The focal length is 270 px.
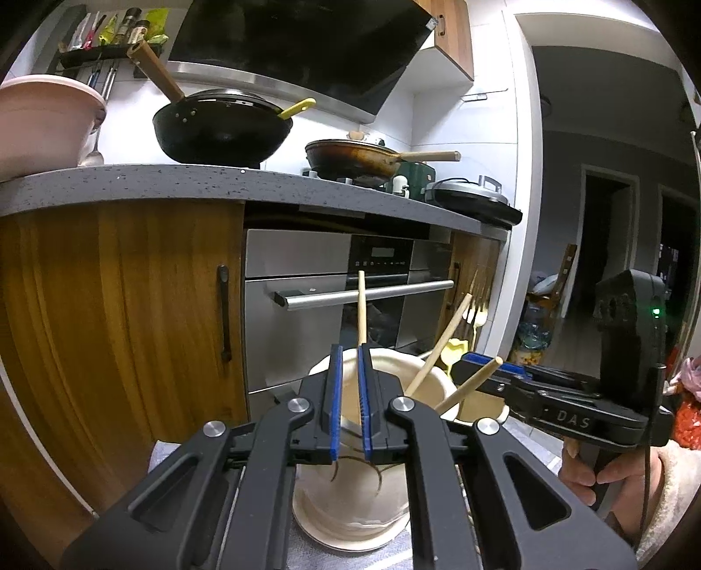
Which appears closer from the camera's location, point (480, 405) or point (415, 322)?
point (480, 405)

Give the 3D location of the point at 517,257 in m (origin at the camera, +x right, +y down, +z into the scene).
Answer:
(0.704, -0.124, 0.952)

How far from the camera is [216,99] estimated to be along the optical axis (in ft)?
1.25

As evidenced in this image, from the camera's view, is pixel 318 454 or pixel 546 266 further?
pixel 546 266

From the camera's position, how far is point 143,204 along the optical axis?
0.26m

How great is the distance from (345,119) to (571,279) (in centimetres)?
323.0

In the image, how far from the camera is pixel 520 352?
1.29m

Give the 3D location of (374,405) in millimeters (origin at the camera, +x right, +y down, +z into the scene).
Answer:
(9, 38, 82)

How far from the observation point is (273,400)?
1.578 ft

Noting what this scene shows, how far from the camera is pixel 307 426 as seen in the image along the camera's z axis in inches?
2.96

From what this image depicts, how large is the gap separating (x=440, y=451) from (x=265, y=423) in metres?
0.05

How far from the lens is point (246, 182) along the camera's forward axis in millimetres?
319

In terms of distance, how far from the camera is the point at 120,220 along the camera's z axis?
244 mm

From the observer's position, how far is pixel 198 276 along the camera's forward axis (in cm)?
33.6

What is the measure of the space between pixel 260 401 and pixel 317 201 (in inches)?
14.68

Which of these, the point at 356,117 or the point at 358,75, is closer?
the point at 358,75

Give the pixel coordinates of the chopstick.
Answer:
(361, 309)

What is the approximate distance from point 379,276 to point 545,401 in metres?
0.48
